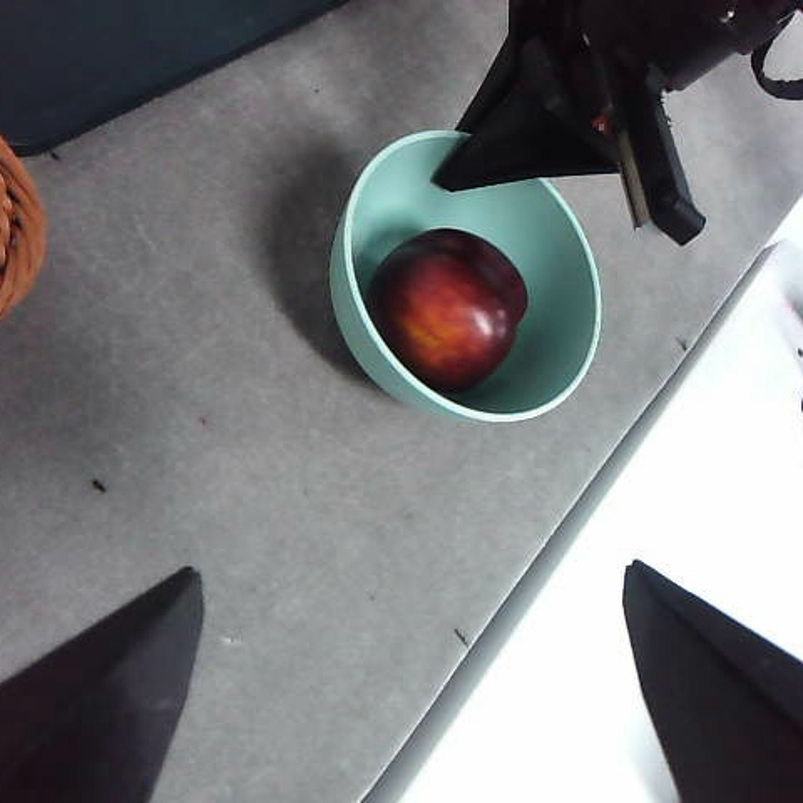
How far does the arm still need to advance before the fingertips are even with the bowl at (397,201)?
23 centimetres.

